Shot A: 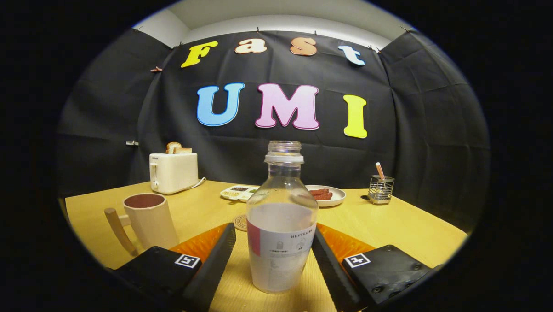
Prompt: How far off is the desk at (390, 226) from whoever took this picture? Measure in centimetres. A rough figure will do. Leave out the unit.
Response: 24

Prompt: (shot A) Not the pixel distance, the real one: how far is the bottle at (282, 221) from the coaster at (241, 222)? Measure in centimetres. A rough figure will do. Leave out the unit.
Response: 21

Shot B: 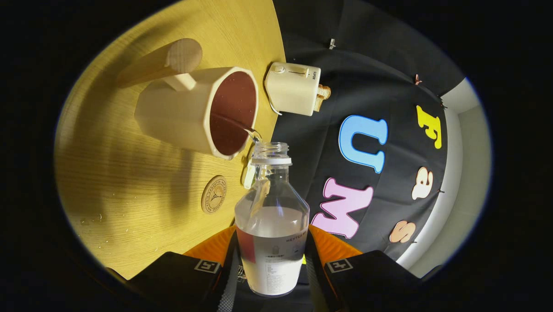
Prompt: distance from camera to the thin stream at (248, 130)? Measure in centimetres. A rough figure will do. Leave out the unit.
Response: 14

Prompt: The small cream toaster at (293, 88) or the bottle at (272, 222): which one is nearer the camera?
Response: bottle

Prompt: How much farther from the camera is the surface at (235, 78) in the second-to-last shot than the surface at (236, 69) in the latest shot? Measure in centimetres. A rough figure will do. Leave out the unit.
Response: 72

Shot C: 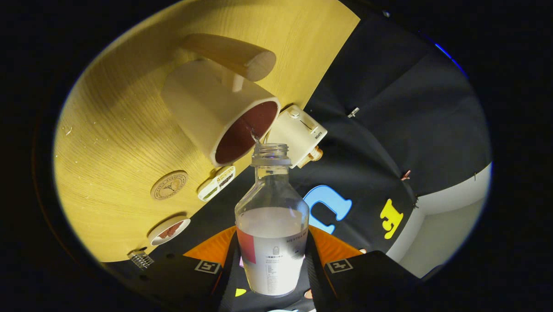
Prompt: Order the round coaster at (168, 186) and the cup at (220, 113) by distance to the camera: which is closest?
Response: cup

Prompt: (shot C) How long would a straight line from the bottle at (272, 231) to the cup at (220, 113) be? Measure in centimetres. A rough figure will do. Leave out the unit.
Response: 9

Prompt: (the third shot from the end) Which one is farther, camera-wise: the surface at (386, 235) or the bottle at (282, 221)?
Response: surface at (386, 235)

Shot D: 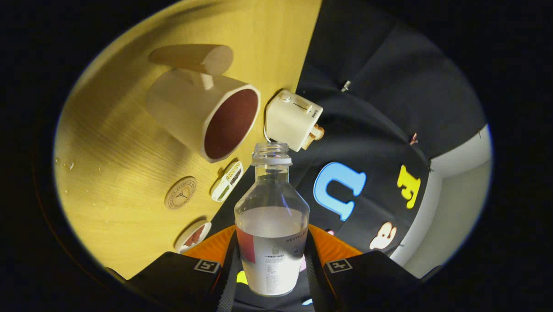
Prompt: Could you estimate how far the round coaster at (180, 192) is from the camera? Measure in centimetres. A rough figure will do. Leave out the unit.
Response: 24

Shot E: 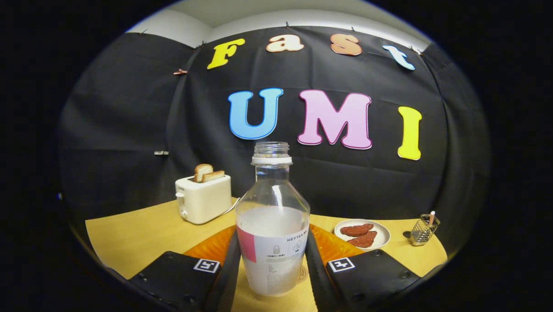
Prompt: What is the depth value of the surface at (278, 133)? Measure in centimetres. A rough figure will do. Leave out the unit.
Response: 72

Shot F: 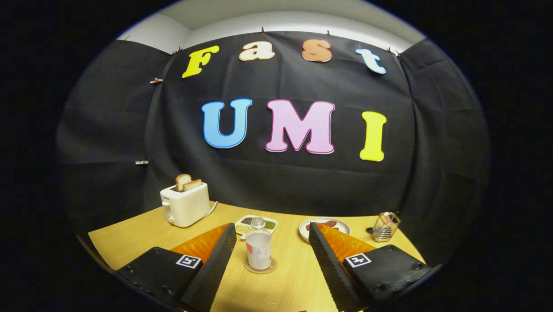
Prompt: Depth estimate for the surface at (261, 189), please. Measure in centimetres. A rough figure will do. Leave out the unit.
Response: 79

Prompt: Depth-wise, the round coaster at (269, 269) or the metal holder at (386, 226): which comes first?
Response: round coaster

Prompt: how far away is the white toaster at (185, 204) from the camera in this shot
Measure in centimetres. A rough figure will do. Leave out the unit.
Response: 48

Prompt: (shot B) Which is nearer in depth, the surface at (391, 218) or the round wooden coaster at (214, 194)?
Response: round wooden coaster at (214, 194)

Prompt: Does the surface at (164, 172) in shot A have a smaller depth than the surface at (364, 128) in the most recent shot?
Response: Yes.

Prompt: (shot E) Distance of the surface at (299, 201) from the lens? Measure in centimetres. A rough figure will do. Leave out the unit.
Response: 11

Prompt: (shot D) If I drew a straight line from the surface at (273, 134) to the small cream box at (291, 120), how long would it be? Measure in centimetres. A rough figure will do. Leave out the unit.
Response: 13

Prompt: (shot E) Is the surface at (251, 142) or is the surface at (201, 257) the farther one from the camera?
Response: surface at (251, 142)

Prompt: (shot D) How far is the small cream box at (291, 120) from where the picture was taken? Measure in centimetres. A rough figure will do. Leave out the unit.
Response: 46

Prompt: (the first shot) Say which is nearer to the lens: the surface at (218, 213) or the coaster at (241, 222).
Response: coaster at (241, 222)

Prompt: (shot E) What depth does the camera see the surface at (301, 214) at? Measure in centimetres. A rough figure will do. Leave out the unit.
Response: 10

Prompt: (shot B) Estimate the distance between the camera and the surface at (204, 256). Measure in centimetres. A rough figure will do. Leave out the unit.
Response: 7

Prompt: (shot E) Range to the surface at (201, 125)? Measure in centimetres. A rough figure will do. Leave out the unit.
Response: 89

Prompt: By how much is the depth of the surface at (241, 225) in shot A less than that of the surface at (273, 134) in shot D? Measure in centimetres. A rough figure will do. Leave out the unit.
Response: 30

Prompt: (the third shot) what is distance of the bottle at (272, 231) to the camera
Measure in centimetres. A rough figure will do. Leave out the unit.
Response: 9

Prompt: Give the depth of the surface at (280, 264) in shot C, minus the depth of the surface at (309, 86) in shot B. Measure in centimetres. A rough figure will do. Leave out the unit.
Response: -30

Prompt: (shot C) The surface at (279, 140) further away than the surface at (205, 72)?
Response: Yes.

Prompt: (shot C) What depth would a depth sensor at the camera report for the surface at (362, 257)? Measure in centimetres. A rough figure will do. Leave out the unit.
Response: 6

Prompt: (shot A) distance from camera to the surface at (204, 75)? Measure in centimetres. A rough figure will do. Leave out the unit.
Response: 82

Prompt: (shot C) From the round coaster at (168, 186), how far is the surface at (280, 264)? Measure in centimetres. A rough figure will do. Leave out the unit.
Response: 25

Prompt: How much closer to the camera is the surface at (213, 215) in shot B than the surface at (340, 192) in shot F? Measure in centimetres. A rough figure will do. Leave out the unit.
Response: 44

